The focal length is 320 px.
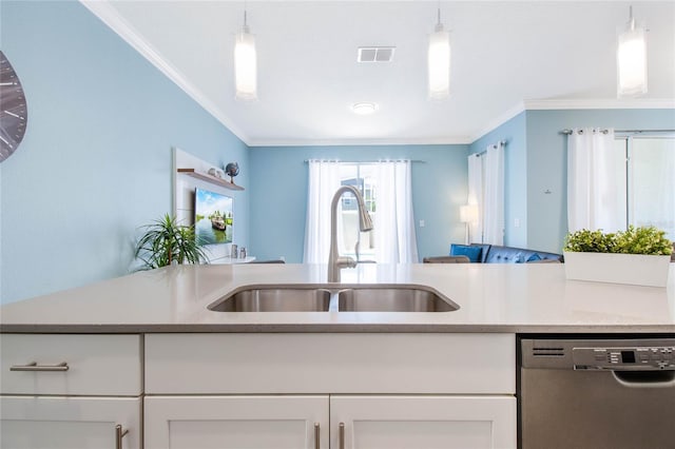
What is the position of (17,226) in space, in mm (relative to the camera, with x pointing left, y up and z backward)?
(1503, -7, -1496)

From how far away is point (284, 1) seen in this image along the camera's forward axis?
2.04m

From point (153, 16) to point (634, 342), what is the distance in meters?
2.92

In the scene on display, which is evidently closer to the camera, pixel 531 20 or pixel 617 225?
pixel 531 20

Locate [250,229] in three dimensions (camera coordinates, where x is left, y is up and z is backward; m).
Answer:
(1.53, -0.08, -5.60)

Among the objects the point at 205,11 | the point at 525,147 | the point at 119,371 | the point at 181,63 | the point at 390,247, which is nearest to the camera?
the point at 119,371

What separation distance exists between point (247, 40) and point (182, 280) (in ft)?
3.73

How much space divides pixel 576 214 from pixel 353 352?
4115 mm

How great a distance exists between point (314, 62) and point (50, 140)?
6.49 ft

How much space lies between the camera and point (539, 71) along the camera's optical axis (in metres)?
2.99

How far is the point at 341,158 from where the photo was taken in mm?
5566

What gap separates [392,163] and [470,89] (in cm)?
217

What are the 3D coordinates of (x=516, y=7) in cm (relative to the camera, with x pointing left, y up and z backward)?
(-118, 143, -210)

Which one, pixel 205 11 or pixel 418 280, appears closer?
pixel 418 280

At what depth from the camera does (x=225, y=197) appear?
420cm

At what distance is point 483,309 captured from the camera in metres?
0.82

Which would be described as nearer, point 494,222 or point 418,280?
point 418,280

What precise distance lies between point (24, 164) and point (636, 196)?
566 cm

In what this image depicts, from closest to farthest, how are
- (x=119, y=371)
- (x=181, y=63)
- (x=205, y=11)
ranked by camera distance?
1. (x=119, y=371)
2. (x=205, y=11)
3. (x=181, y=63)

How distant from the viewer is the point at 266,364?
0.74 m

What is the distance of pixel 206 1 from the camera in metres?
2.03

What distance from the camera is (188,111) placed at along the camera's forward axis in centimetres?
322

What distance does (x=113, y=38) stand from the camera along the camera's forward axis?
2150 millimetres
